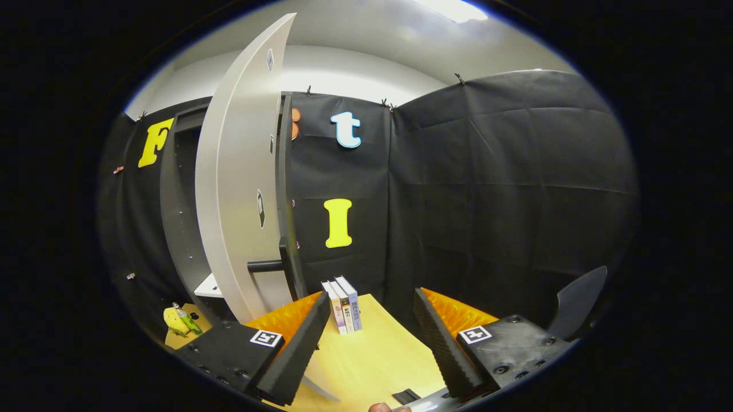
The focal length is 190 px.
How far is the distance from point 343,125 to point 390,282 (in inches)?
42.99

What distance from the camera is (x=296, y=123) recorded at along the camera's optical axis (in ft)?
2.607

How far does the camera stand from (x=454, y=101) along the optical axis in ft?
2.111

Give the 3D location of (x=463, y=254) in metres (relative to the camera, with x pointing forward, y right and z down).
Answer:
(0.731, 0.404, 0.205)

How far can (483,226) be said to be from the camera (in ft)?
2.123

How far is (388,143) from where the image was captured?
1018mm

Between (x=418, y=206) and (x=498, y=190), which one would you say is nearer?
(x=498, y=190)

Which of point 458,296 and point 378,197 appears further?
point 378,197

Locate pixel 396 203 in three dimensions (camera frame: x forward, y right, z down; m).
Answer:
(1.042, 0.144, -0.060)

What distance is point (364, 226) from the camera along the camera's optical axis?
101.6cm

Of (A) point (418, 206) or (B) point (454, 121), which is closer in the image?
(B) point (454, 121)

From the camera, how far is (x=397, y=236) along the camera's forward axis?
1.044 m

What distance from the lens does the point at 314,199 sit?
35.06 inches

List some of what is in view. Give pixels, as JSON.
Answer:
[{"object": "yellow wooden tabletop", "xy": [372, 355]}, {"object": "white shelf", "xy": [207, 287]}, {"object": "shoe cabinet", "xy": [174, 217]}, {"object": "dark bar handle", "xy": [268, 265]}]

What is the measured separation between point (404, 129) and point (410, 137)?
0.077 m

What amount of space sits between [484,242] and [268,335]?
77.5cm

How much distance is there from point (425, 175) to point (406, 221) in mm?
298

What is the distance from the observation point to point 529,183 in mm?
471
